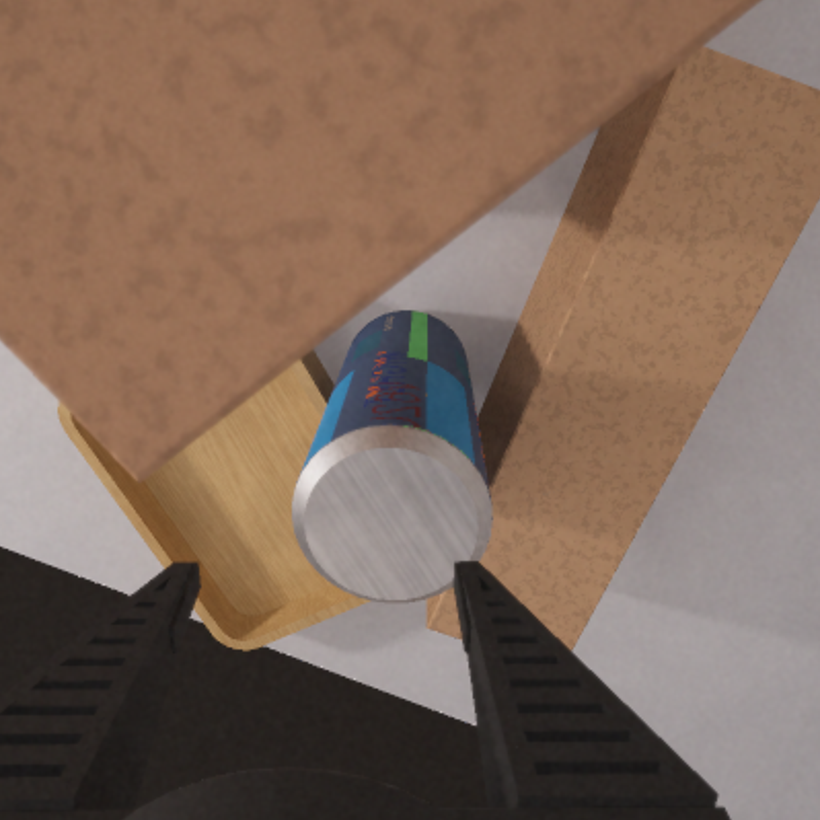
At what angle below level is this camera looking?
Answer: approx. 68 deg
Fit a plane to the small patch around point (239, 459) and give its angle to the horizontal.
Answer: approx. 0 deg
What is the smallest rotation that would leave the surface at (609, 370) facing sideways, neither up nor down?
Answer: approx. 90 deg
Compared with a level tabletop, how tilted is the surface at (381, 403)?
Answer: approx. 90 deg
